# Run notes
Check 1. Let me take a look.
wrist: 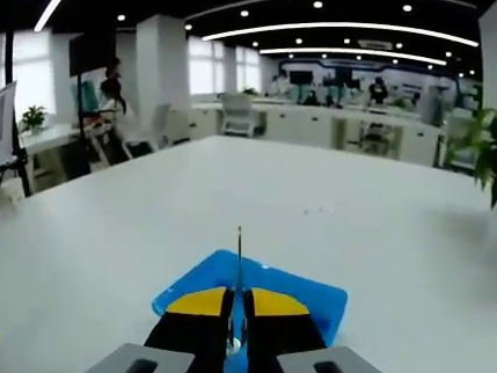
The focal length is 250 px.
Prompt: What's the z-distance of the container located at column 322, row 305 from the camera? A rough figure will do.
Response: 237 mm

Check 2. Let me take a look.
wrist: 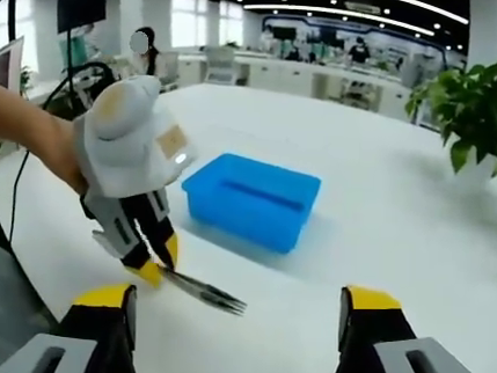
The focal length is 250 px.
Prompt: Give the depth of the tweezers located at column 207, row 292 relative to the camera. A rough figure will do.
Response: 244 mm

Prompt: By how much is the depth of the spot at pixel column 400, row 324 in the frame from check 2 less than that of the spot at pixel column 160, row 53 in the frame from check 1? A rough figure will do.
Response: 3453 mm

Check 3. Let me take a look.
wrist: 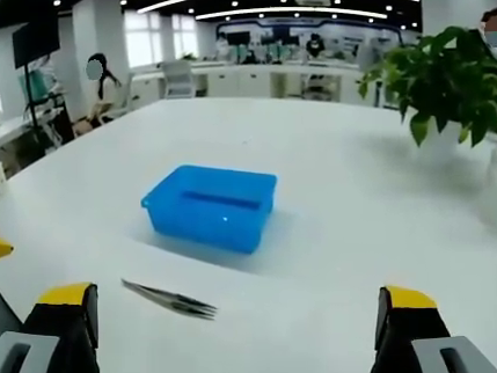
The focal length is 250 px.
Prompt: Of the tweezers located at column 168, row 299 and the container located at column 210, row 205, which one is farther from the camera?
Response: The container

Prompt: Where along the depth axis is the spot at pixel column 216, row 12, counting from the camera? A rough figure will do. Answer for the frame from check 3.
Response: 4623 mm

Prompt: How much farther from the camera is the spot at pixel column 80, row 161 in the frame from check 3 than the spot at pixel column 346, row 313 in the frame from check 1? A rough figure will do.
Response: 320 mm

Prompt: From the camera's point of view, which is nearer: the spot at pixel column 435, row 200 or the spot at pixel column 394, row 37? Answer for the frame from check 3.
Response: The spot at pixel column 435, row 200

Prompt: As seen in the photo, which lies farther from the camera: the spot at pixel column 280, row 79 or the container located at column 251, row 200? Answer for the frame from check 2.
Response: The spot at pixel column 280, row 79

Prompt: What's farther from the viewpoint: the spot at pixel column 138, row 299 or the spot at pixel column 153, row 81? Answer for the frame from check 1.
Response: The spot at pixel column 153, row 81

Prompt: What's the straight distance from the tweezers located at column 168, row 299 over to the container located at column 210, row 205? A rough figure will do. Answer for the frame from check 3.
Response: 179 mm

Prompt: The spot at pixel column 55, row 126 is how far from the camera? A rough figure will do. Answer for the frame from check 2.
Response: 161 mm

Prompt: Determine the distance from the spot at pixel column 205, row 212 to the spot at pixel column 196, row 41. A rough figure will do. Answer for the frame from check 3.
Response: 5863 mm

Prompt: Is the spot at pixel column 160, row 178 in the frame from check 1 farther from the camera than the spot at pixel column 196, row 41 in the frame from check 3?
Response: No

